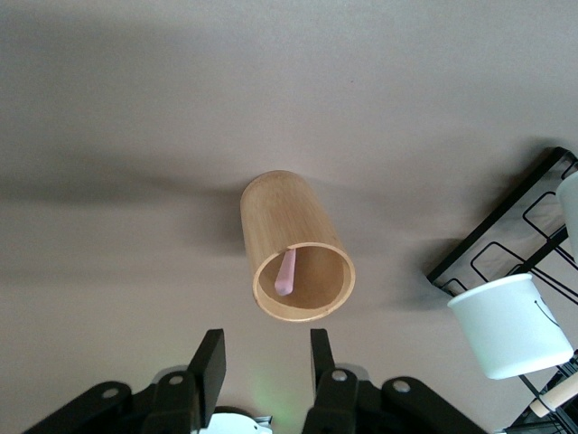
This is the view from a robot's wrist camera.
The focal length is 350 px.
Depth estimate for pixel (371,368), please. 56.4 cm
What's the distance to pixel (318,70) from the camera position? 30.5 cm
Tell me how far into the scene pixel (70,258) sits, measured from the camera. 35.5 cm
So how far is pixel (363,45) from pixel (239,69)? 10.9 cm
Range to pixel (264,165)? 34.2 cm
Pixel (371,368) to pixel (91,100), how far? 52.9 cm
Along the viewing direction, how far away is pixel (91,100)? 28.3 cm
